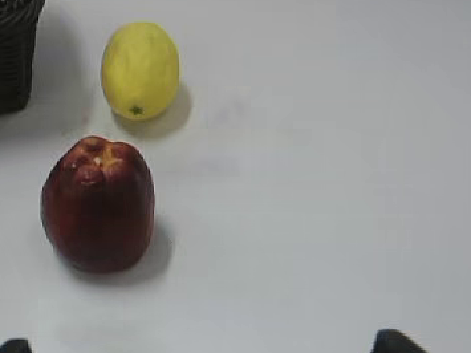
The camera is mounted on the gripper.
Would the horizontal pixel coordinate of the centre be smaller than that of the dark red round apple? no
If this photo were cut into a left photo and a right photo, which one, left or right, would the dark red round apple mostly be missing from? right
